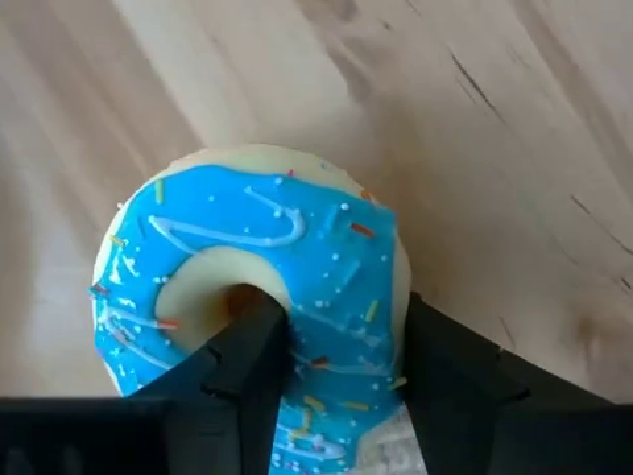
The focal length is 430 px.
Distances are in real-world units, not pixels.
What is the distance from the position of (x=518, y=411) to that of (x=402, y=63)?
0.093 metres

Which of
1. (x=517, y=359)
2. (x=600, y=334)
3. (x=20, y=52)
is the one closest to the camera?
(x=517, y=359)

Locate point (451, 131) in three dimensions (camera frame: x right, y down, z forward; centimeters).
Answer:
(3.7, -2.9, 11.7)

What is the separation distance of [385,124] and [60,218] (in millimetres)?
110

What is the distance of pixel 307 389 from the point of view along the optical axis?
90 mm

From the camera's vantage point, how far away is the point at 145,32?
0.425ft

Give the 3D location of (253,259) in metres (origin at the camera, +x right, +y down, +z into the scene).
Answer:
(-0.013, 0.004, 0.088)

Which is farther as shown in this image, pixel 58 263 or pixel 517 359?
pixel 58 263

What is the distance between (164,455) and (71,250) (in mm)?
126

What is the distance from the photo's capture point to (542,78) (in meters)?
0.112

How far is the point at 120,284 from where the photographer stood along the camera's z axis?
0.303 feet

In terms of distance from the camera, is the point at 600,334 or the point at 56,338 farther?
the point at 56,338

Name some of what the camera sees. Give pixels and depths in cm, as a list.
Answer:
- blue donut [332, 275]: 8.5 cm

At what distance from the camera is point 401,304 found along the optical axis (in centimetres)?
8.9

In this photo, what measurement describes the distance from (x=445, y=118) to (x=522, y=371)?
73mm

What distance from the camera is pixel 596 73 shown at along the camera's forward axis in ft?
0.359

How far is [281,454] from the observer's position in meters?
0.097

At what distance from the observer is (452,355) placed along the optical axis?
74mm
